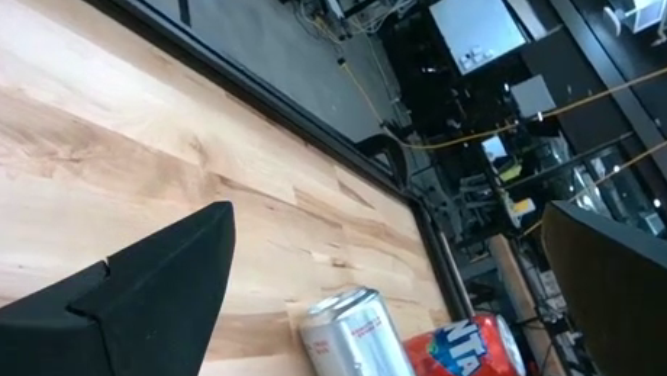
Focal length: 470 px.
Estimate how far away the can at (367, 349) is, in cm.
34.7
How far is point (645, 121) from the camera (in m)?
3.429
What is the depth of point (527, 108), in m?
3.422
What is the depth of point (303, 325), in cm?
34.7
